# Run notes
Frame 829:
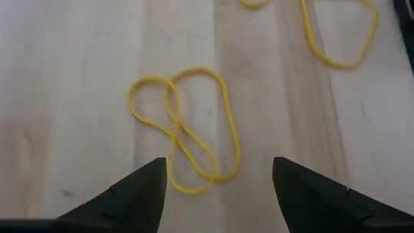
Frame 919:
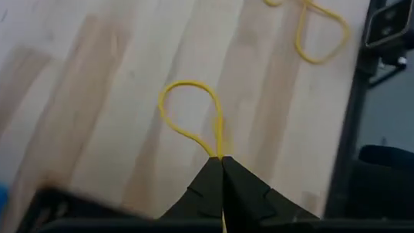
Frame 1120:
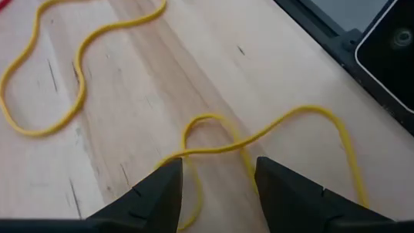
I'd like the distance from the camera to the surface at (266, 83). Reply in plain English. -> That's 13.6 cm.
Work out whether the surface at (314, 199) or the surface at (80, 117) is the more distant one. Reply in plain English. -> My answer is the surface at (80, 117).
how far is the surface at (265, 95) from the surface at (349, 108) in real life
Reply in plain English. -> About 4.3 cm.
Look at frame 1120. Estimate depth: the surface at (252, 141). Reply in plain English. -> Depth: 11.9 cm.
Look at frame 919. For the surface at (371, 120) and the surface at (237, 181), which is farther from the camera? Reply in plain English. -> The surface at (371, 120) is the farther one.
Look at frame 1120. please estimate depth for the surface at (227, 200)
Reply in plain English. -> The depth is 10.7 cm.
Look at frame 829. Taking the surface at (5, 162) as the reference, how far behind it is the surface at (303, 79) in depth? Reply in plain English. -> The surface at (303, 79) is farther by 4.4 cm.
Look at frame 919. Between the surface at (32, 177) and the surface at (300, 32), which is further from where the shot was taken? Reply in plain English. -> My answer is the surface at (300, 32).
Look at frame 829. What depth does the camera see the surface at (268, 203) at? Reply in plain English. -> Close to 13.7 cm.
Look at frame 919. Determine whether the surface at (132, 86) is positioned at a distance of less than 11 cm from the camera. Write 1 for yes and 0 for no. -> 0
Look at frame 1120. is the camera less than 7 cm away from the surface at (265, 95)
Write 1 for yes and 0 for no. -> 0
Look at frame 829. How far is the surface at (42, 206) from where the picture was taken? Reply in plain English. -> Somewhere near 11.7 cm.
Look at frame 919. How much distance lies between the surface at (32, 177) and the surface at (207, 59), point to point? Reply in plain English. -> It comes to 18.1 cm.
